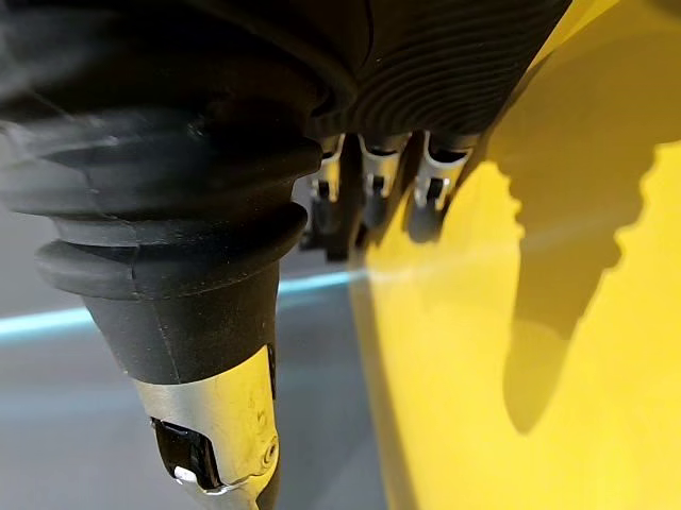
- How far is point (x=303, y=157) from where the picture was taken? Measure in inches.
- 2.5 in
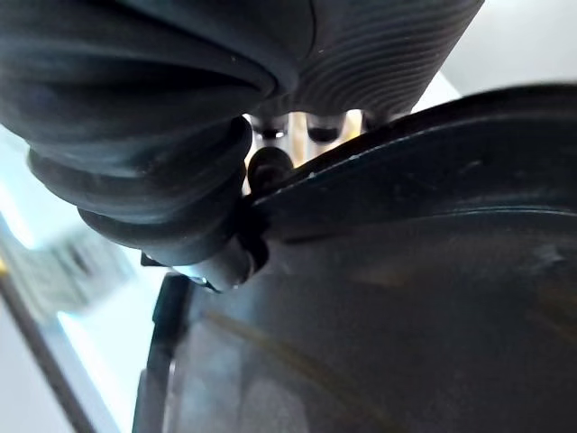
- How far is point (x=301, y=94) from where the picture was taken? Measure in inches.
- 3.3 in
